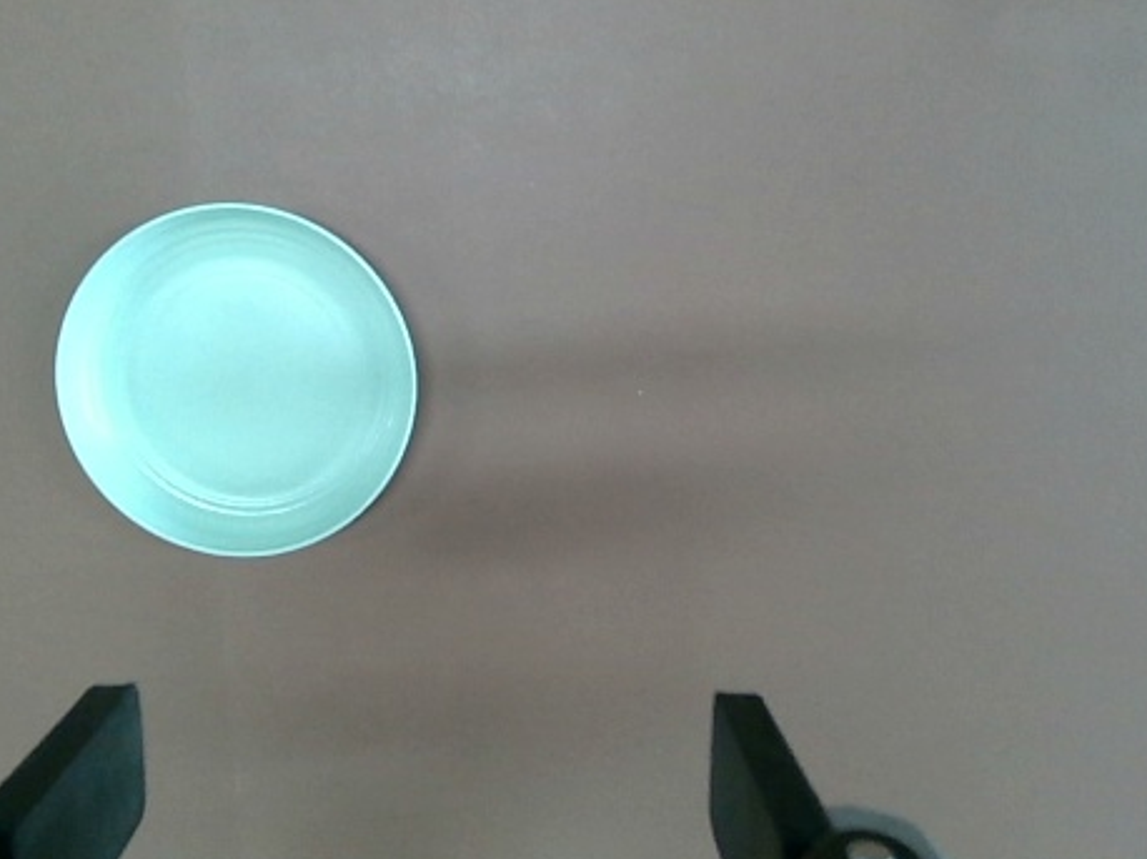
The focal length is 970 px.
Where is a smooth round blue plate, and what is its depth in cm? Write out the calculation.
Location: (234, 369)
Edge pixels: (56, 379), (416, 379)
Size in pixels = 416 − 56 = 360 px
Actual size ≈ 19.9 cm
Depth = focal length × actual size / size in pixels = 970 × 19.9 / 360 = 53.6 cm
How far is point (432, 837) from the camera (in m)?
0.603
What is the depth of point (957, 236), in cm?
54.3
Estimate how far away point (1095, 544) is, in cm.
57.1
